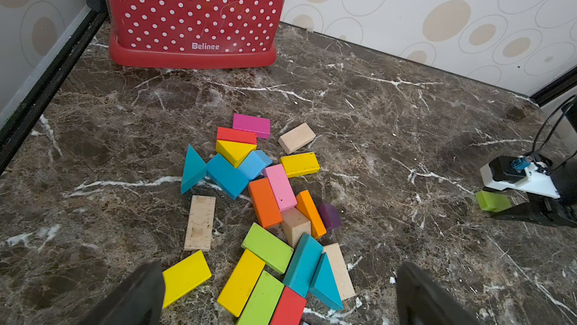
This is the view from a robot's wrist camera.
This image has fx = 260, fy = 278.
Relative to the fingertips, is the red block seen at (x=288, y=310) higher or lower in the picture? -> lower
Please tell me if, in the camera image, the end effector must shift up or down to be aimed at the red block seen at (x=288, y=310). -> down
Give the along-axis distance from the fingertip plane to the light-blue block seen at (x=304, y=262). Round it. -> 15 cm
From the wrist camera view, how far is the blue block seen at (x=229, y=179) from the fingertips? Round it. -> 27 cm
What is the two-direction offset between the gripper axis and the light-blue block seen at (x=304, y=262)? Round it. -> 3 cm to the right / 19 cm down
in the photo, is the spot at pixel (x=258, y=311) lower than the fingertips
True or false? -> true
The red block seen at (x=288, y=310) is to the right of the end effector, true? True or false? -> true
